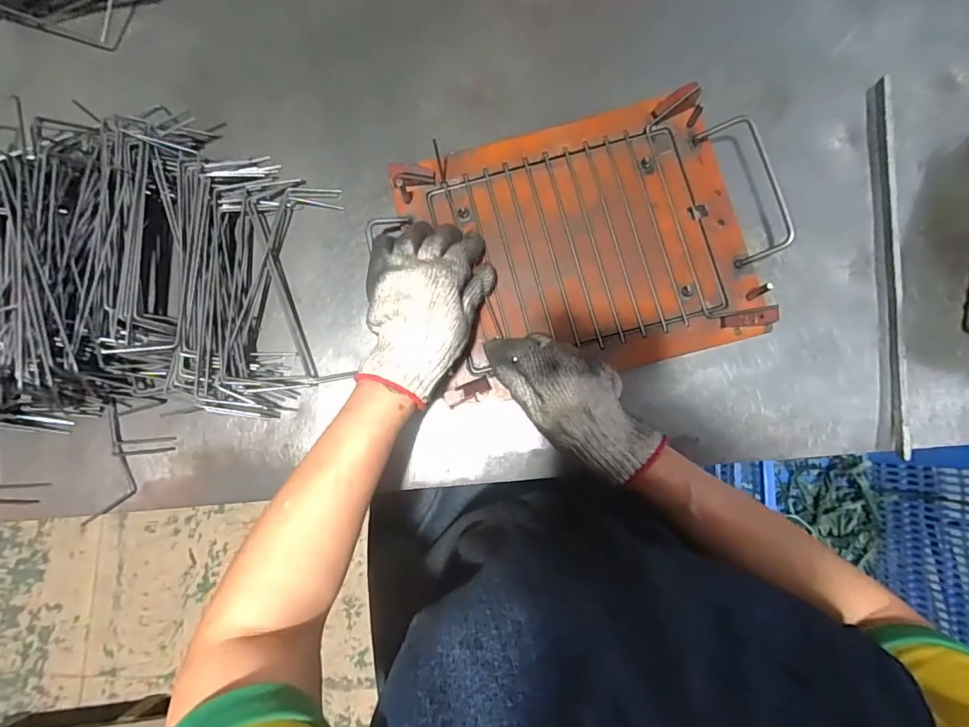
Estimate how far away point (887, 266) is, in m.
0.43
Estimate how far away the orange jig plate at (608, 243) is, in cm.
43.6
